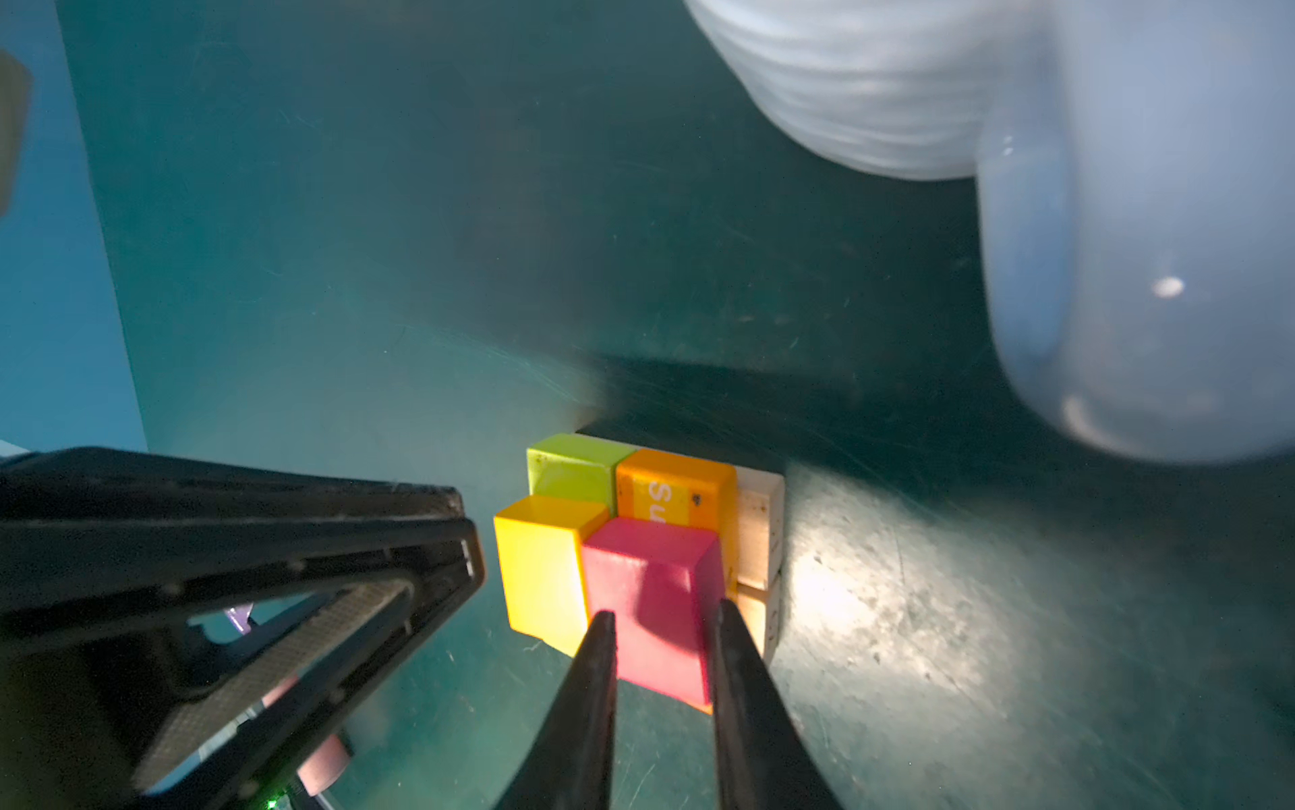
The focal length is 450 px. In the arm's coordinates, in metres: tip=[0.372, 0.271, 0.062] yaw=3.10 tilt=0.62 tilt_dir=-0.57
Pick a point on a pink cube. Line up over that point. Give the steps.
Pink cube: pixel (647, 581)
Where the gripper would land: (656, 619)
Error right in the image ~ -0.002 m
Error up in the image ~ 0.008 m
Image right, in the arm's axes = (cos(yaw), sin(yaw)) = (cos(3.10), sin(3.10)) = (-0.999, 0.042)
Image up, in the arm's axes = (-sin(yaw), cos(yaw)) = (-0.042, -0.999)
Move = error right * image right + error up * image up = -0.002 * (-0.999, 0.042) + 0.008 * (-0.042, -0.999) = (0.002, -0.008) m
Goal = tip + move = (0.372, 0.271) + (0.002, -0.008) = (0.374, 0.263) m
Distance to move = sqrt(0.002**2 + (-0.008)**2) = 0.008 m
Lined up already (within 0.02 m)? 0.008 < 0.02, so yes
